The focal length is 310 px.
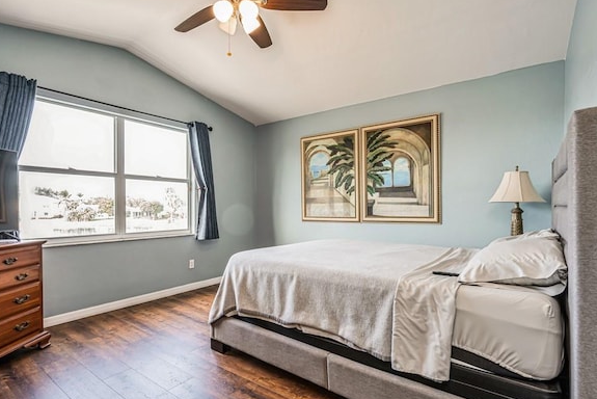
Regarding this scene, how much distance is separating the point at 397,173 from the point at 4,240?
12.3 ft

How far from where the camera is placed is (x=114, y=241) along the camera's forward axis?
3460 millimetres

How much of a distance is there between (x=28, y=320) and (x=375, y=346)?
8.61 feet

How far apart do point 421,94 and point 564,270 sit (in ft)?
8.97

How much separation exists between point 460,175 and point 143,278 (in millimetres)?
3828

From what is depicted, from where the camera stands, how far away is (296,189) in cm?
469

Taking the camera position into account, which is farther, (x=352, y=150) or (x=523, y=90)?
(x=352, y=150)

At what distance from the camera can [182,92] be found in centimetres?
416

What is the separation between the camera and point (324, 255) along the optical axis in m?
2.41

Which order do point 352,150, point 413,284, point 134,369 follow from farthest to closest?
point 352,150
point 134,369
point 413,284

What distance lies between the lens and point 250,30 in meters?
2.37

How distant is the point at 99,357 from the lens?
233 cm

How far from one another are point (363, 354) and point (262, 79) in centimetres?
323

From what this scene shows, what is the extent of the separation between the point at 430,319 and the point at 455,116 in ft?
8.61

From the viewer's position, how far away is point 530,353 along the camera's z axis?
1.22 m

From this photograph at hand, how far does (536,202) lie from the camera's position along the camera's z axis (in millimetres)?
2643

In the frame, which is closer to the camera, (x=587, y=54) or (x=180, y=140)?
(x=587, y=54)

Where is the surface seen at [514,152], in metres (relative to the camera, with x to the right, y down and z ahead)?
(2.13, -0.46, 3.02)

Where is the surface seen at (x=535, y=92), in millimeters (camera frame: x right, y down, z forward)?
(2247, -1009, 2909)

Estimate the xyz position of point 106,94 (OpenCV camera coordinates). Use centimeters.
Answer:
(-212, -117, 342)

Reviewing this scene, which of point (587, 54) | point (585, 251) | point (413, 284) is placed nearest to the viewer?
point (585, 251)

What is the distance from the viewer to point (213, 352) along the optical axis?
241 centimetres

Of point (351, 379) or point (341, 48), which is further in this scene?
point (341, 48)
